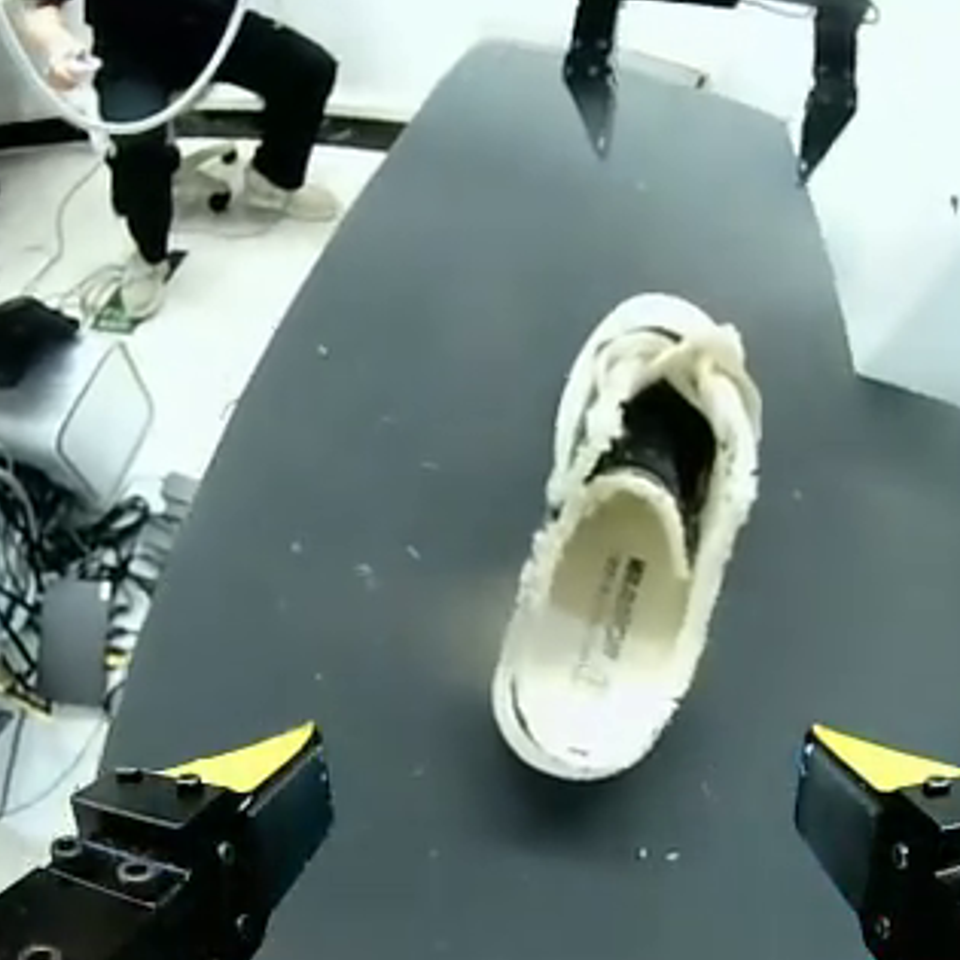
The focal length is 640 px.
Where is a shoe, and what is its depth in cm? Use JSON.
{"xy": [659, 425], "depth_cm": 28.7}
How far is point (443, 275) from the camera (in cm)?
39.1
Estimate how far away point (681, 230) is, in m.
0.461
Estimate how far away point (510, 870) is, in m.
0.247
